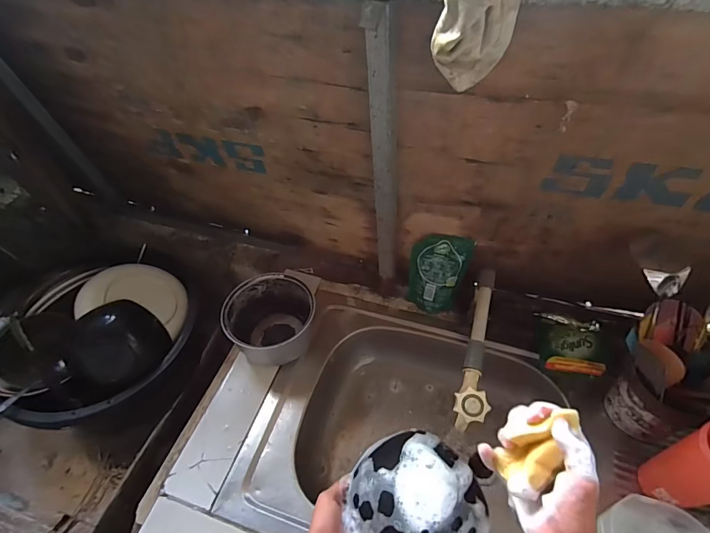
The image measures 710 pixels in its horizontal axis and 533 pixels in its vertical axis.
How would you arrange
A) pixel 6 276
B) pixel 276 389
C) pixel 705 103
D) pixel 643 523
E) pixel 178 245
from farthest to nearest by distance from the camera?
pixel 6 276 > pixel 178 245 > pixel 276 389 > pixel 643 523 > pixel 705 103

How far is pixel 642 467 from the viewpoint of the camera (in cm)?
63.3

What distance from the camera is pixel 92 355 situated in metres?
0.739

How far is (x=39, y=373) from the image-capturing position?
768 millimetres

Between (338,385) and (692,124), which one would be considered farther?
(338,385)

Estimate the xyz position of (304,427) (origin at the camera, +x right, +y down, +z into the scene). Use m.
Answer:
(-0.092, 0.293, 0.716)

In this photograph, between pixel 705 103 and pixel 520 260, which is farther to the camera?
pixel 520 260

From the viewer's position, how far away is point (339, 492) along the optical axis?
0.522m

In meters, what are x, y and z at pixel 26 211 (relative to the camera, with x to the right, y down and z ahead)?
(-1.006, -0.169, 1.202)

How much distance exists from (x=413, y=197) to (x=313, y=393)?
0.412 m

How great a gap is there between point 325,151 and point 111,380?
586 millimetres

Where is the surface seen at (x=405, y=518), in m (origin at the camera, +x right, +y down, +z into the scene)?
(0.060, 0.298, 0.466)

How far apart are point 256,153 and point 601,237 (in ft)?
2.079

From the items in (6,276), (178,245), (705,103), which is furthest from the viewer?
(6,276)

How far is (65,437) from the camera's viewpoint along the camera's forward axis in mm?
847

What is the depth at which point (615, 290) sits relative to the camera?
75.1cm

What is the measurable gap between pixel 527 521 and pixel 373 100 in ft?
1.698

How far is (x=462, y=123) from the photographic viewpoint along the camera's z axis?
560mm

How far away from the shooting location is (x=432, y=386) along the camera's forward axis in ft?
2.815

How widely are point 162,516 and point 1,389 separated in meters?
0.432

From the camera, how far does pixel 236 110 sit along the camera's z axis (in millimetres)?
686

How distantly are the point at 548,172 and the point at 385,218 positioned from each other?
0.273m

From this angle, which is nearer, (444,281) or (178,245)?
(444,281)
